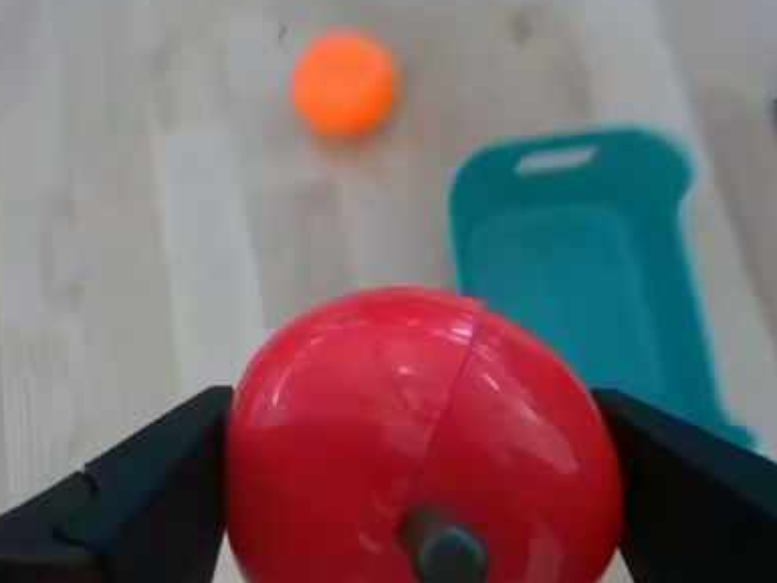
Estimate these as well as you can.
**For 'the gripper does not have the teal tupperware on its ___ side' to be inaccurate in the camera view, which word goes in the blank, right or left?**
Right

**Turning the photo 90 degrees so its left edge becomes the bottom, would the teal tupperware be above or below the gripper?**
Above

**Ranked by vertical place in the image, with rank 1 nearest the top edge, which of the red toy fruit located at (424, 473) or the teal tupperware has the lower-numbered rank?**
The teal tupperware

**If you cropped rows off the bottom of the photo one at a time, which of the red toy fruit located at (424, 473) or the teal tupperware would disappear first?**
The red toy fruit

